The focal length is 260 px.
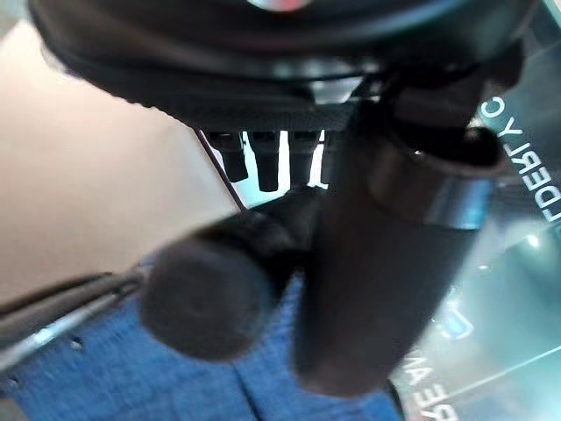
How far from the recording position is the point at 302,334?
0.075 metres

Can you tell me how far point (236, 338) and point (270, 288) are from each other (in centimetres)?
1.7

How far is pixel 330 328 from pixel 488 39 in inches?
2.61

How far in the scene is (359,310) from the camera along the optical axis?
2.43 inches

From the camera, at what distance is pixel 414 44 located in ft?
0.154

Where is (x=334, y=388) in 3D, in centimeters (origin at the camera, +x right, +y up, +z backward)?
(1.2, -4.8, -7.7)

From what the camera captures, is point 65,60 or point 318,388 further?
point 318,388

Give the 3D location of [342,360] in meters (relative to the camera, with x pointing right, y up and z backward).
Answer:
(0.013, -0.036, -0.069)

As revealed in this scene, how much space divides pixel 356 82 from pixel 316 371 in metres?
0.074

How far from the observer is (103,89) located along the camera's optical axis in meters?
0.061

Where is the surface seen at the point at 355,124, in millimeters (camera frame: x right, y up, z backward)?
(13, 20, -56)

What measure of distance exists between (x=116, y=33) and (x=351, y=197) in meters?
0.054

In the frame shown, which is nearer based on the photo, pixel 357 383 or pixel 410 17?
pixel 410 17

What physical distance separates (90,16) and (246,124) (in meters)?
0.042

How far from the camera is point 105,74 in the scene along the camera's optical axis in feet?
0.185

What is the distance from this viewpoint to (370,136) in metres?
0.051

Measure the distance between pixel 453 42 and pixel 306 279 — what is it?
0.197 feet

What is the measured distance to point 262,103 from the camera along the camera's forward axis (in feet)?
0.221

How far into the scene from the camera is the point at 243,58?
52mm

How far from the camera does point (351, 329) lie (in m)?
0.064

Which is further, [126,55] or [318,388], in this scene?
[318,388]
